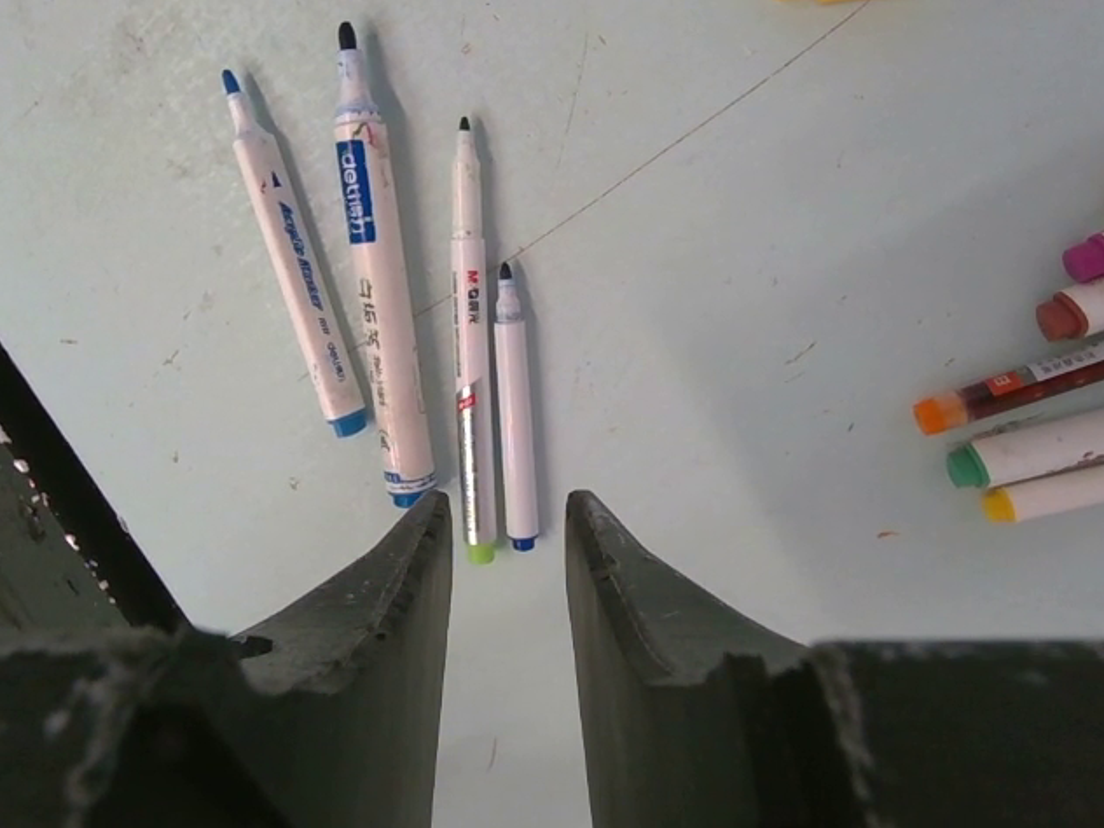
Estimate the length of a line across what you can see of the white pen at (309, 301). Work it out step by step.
True span ≈ 11.2 cm
Endpoints: (231, 71), (354, 434)
Span in pixels = sqrt((354 - 231)^2 + (434 - 71)^2) = 383 px
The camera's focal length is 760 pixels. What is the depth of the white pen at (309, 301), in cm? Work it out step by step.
Distance = focal length * true span / span in pixels = 760 * 11.2 / 383 = 22.2 cm
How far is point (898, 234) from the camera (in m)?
0.196
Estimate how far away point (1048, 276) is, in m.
0.191
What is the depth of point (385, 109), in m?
0.216
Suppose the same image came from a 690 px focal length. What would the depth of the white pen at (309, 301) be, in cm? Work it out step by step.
Distance = focal length * true span / span in pixels = 690 * 11.2 / 383 = 20.2 cm
